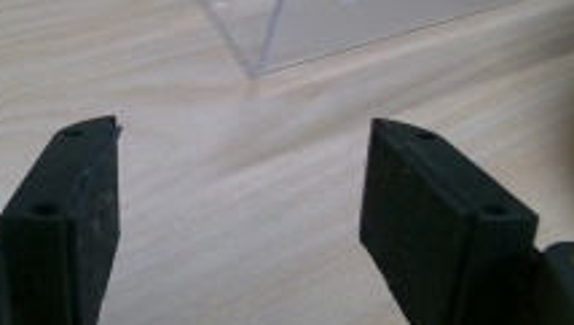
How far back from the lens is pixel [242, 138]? I'd estimate 18.4 centimeters.
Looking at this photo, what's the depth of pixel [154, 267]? Maybe 15.2 centimeters.
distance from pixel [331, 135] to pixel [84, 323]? Approximately 12.8 centimeters.
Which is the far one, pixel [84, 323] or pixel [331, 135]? The farther one is pixel [331, 135].
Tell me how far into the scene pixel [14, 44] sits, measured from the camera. That's 18.1 centimeters.
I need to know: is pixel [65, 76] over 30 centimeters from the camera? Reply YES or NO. NO
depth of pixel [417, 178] Maybe 9.3 centimeters.
